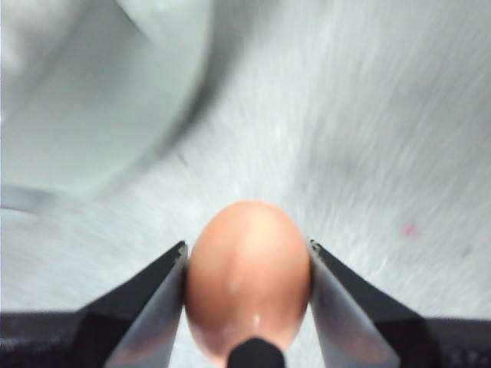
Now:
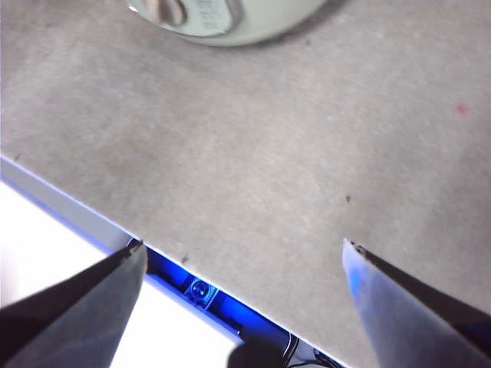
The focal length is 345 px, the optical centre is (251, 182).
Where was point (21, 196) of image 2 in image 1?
out of view
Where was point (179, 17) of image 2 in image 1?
out of view
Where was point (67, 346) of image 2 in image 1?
on the gripper
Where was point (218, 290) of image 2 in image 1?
out of view
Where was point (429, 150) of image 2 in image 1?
hidden
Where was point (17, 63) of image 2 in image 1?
out of view
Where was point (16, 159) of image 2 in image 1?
out of view
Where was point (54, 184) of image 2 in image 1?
out of view
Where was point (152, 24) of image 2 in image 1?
out of view
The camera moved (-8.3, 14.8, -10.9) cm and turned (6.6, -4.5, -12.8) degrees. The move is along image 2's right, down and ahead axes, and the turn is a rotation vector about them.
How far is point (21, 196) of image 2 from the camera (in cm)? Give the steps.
In image 1: out of view, so can't triangulate
Estimated depth ≈ 36.8 cm
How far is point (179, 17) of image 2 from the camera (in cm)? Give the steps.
In image 1: out of view, so can't triangulate
Estimated depth ≈ 29.4 cm
